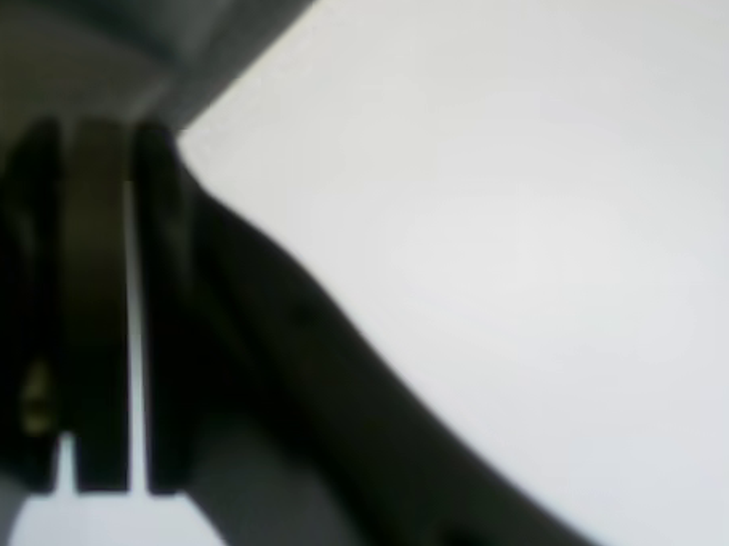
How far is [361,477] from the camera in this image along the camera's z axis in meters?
0.064

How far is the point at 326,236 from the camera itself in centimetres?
20.5

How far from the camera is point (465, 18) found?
0.215 m

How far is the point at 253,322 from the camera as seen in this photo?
78 mm

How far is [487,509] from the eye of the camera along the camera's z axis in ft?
0.210
